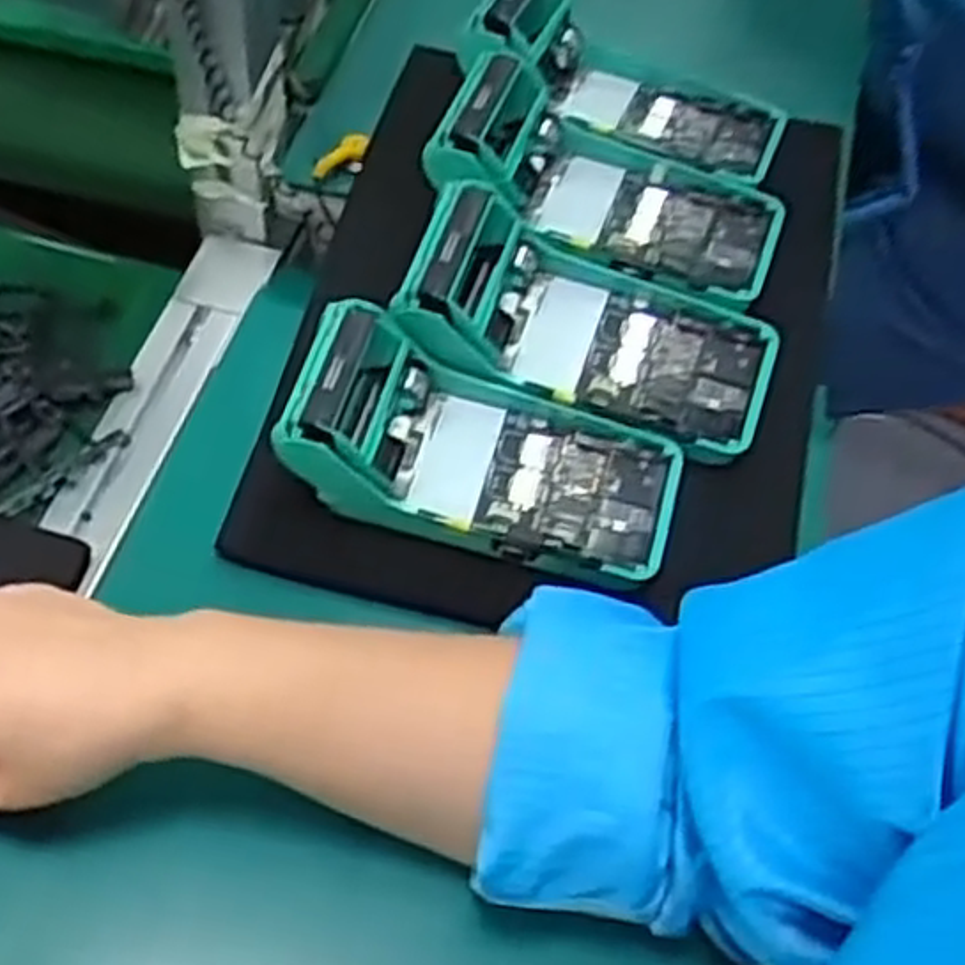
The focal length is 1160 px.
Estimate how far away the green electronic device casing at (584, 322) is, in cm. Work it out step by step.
Endpoints: (418, 254), (760, 418)
True size ≈ 17.6 cm
Size in the image = √((760 − 418)² + (418 − 254)²) = 379 px
Depth = focal length × true size ÷ size in the image = 1160 × 17.6 ÷ 379 = 53.9 cm
